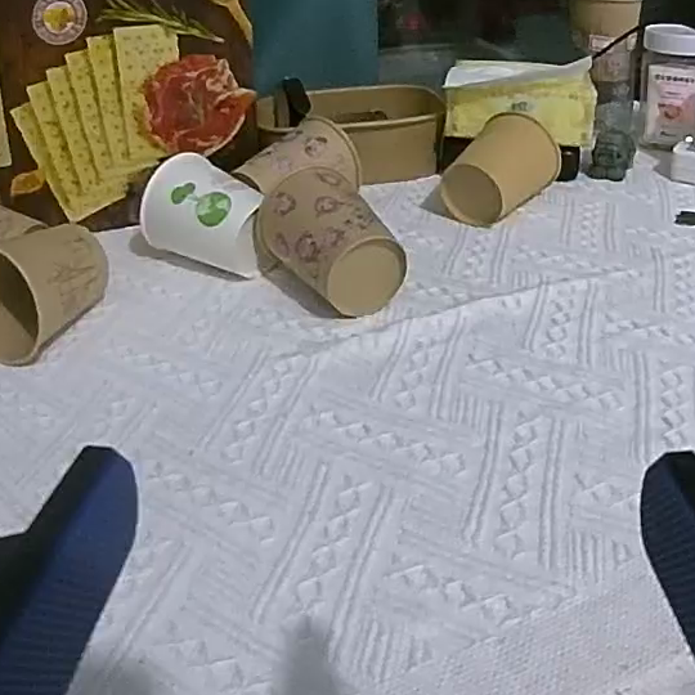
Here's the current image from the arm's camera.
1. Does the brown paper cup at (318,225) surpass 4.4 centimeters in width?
yep
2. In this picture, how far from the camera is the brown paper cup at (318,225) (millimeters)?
464 millimeters
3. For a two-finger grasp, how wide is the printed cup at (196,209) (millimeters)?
62 millimeters
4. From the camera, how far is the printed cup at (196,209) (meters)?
0.507 meters
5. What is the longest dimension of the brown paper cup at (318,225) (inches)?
3.9 inches
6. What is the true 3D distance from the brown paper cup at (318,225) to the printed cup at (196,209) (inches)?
3.8 inches
